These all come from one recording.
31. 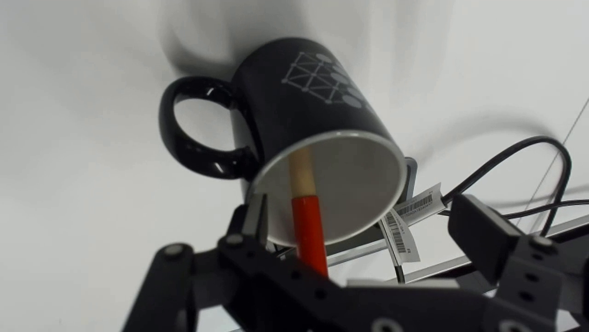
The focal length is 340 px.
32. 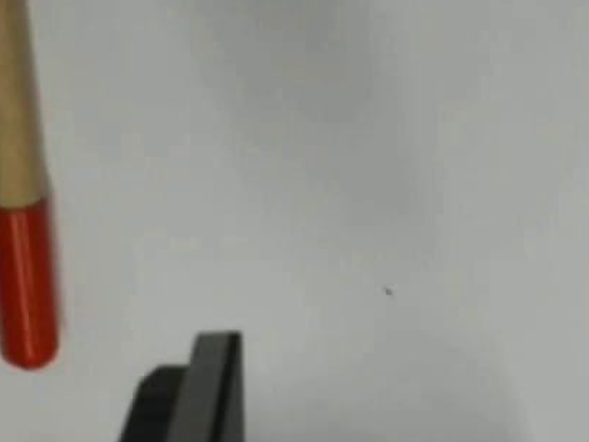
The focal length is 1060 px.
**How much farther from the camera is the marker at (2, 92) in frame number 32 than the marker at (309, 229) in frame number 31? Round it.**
8 centimeters

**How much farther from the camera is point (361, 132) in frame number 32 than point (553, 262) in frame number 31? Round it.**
17 centimeters

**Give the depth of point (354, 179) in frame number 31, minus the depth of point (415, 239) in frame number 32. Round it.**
-9 centimeters

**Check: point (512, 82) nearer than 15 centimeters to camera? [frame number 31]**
nope

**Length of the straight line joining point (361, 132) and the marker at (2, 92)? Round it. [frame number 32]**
~9 centimeters

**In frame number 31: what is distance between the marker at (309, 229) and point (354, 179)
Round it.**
~5 centimeters

